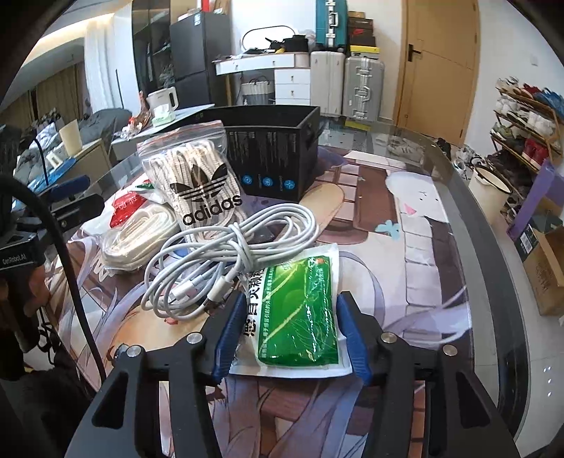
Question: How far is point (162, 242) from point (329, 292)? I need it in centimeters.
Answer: About 13.9 centimeters apart.

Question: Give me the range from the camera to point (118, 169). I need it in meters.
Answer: About 0.324 meters from the camera.

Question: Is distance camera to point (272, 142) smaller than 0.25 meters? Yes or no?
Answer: Yes

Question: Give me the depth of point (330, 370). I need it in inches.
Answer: Roughly 3.7 inches.

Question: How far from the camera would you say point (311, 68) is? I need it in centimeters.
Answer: It's roughly 144.5 centimeters from the lens.

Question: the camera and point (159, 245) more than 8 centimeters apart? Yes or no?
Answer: Yes

